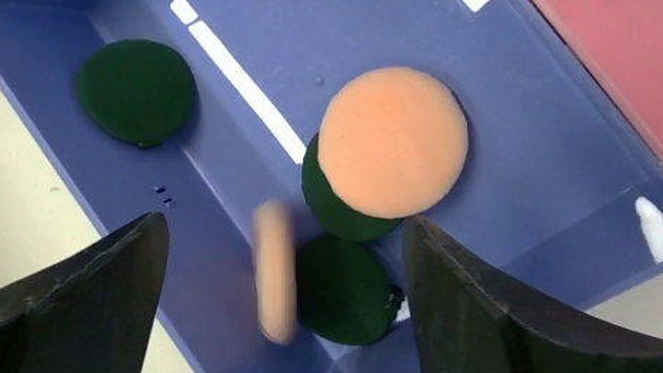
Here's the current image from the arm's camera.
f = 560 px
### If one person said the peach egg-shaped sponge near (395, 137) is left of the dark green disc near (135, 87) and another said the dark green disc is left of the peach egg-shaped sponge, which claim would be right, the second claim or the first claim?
the second claim

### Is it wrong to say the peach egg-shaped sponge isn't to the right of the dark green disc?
yes

